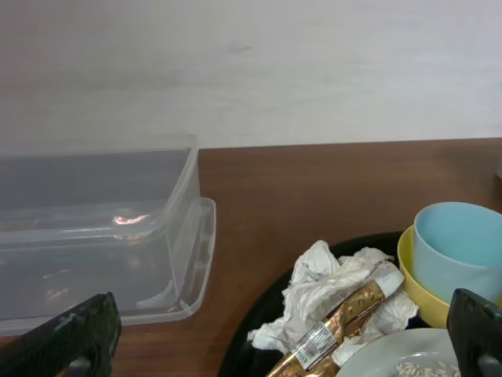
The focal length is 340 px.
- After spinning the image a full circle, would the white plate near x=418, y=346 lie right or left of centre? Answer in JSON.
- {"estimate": "right"}
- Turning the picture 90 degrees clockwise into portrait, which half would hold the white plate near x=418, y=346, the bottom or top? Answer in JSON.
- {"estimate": "bottom"}
